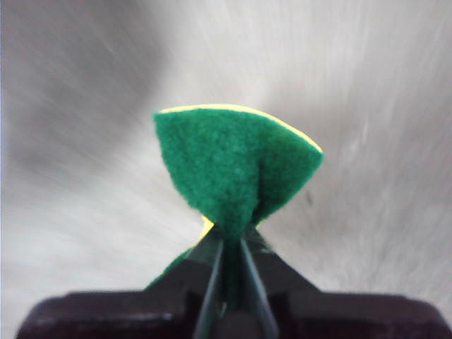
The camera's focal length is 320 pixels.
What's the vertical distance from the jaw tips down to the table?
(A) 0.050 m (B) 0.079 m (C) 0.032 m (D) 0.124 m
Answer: B
